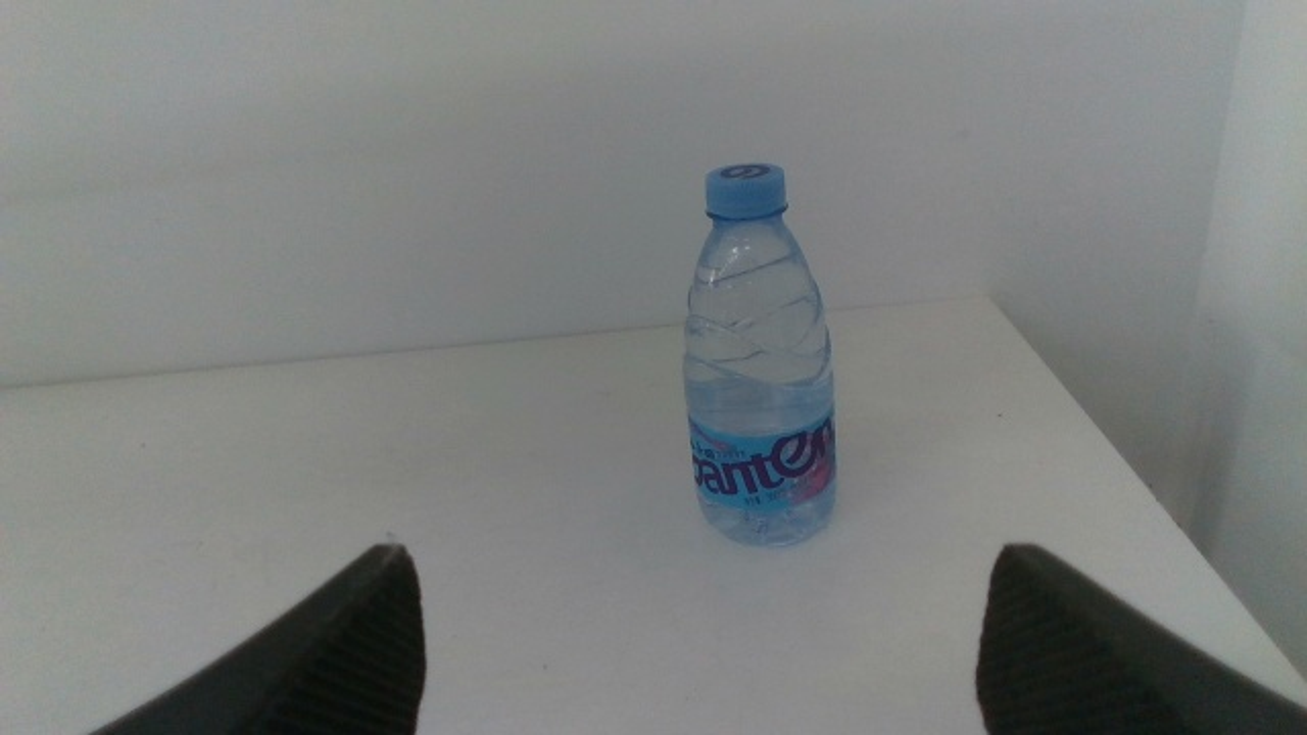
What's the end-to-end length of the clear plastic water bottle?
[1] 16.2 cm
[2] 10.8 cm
1

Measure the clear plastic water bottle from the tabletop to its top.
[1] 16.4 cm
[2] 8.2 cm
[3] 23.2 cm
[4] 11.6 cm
1

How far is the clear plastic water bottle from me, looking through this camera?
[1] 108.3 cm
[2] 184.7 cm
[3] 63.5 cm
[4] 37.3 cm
4

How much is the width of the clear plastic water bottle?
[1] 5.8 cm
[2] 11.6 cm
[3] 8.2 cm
1

